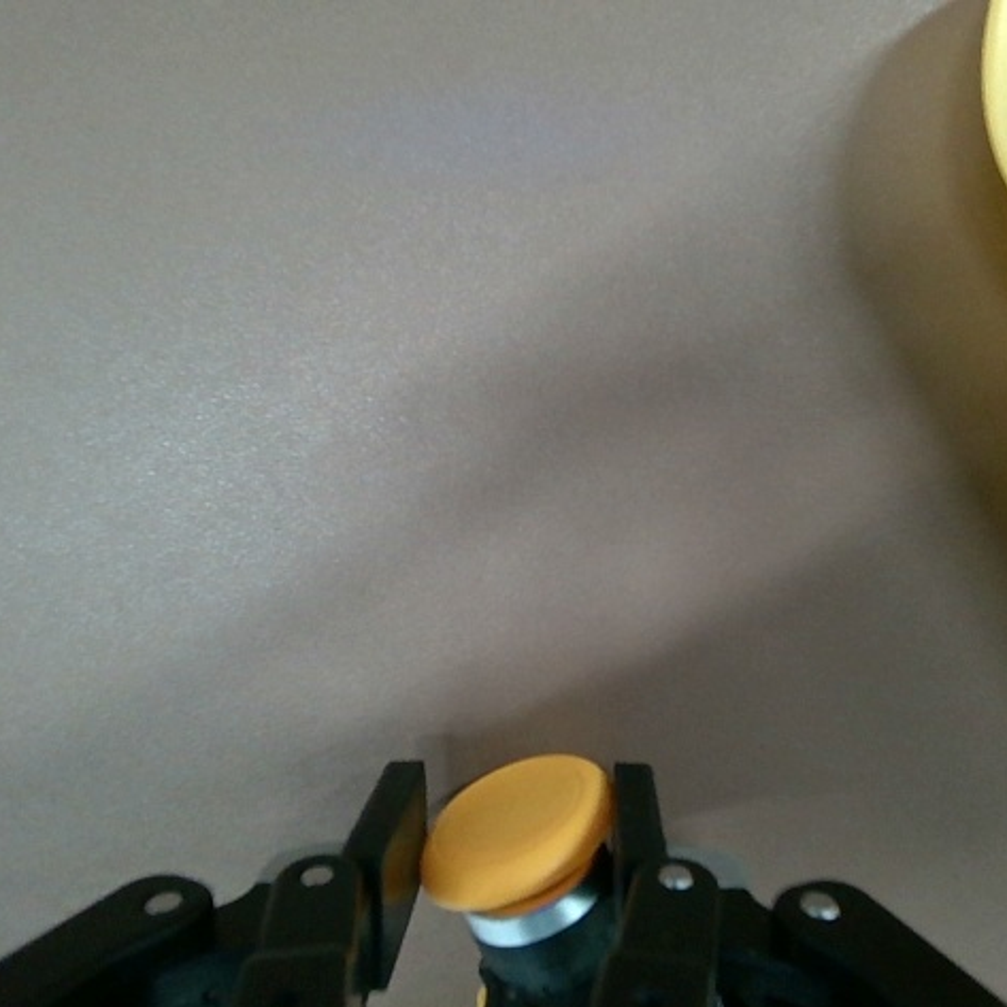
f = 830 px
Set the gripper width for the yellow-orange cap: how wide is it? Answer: Side to side, the width of the yellow-orange cap is about 36 mm.
